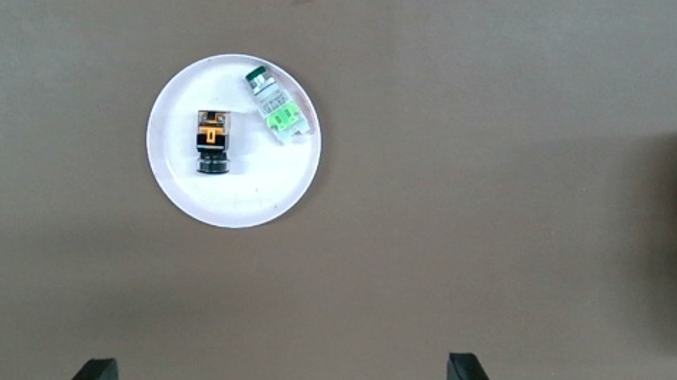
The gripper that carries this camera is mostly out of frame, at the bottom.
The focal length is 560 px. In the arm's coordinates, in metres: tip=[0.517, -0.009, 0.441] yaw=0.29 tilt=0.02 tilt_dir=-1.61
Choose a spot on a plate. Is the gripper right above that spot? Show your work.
Plate: at (270, 174)
Spot straight below the gripper: (314, 174)
Gap right in the picture ≈ -0.049 m
Gap up in the picture ≈ -0.001 m
Picture right, in the arm's axes = (cos(yaw), sin(yaw)) = (cos(0.29), sin(0.29)) = (0.958, 0.286)
Picture up, in the arm's axes = (-sin(yaw), cos(yaw)) = (-0.286, 0.958)
Move = gap right × picture right + gap up × picture up = -0.049 × (0.958, 0.286) + (-0.001) × (-0.286, 0.958) = (-0.047, -0.015) m
Target = tip + move = (0.517, -0.009) + (-0.047, -0.015) = (0.470, -0.024) m
Distance to move = √((-0.047)² + (-0.015)²) = 0.049 m
Lined up (within 0.02 m)? 0.049 ≥ 0.02, so no
